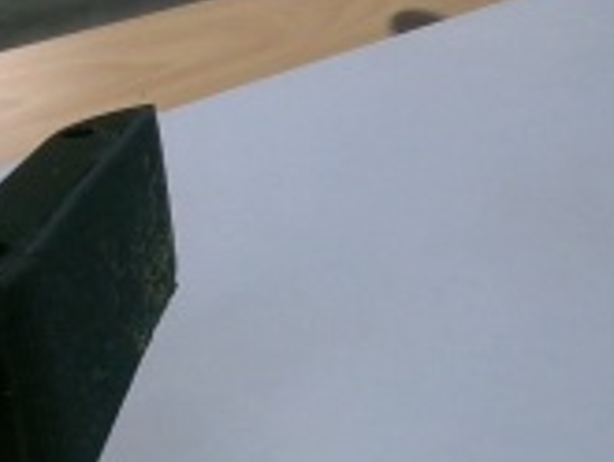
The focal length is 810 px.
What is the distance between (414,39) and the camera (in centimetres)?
50.2

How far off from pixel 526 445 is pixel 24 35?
1400 mm

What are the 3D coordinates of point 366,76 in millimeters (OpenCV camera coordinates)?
(36, -90, 470)

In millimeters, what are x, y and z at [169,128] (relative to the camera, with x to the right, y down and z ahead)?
(-67, -52, 420)

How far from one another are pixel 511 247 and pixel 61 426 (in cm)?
33.7

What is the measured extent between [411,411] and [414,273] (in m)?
0.07

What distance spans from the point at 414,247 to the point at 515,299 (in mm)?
54

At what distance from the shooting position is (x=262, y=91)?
0.45m

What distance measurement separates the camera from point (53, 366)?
0.262 ft

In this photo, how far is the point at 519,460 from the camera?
1.043 ft

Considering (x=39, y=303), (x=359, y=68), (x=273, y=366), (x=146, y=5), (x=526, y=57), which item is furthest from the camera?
(x=146, y=5)

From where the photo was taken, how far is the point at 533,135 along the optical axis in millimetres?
456

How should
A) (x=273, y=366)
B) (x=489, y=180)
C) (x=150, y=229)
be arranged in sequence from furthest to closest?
(x=489, y=180)
(x=273, y=366)
(x=150, y=229)

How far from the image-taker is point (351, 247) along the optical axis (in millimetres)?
381

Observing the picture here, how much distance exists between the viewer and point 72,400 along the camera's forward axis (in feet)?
0.27

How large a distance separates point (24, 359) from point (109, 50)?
0.43 metres

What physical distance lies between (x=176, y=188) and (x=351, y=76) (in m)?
0.14

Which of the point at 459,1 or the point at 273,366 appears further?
the point at 459,1

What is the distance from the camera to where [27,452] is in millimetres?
80

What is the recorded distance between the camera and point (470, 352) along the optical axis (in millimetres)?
351

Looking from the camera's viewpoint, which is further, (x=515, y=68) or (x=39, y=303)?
(x=515, y=68)

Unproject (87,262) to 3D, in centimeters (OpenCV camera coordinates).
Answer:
(-2.2, 0.3, 8.7)

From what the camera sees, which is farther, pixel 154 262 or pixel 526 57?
pixel 526 57
